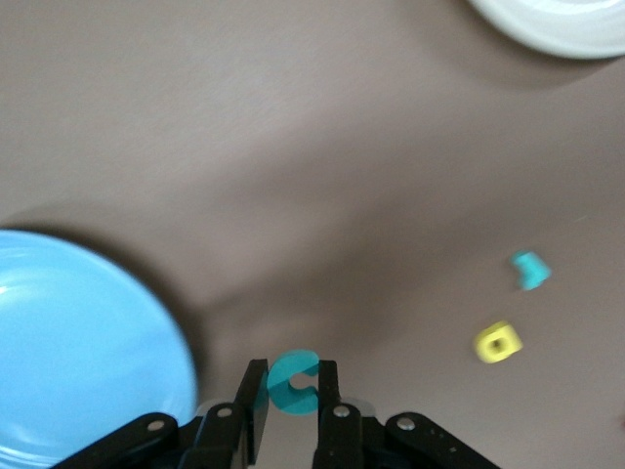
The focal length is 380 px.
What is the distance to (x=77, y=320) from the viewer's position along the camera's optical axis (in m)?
0.244

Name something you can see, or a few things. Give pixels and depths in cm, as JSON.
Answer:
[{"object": "beige-white plate", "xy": [557, 20], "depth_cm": 21.3}, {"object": "blue plate", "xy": [79, 353], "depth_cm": 25.1}]

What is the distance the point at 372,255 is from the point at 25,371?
0.245 m

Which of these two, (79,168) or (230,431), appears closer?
(230,431)

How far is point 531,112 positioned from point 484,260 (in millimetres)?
98

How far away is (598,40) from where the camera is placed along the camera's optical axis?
209mm

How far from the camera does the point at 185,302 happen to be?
0.825 feet

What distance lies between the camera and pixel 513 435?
0.298 m

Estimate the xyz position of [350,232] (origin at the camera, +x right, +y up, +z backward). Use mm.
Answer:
(22, 4, -247)

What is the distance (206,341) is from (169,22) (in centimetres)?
19.7

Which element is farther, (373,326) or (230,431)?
(373,326)

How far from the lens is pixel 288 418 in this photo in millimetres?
279

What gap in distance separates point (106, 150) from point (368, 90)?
16.0cm

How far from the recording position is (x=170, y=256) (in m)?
0.243

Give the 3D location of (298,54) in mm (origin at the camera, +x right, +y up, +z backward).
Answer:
(-10, 106, -217)

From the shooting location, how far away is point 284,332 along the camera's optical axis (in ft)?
0.858

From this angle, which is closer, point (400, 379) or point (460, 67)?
point (460, 67)

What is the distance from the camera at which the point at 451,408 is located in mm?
287
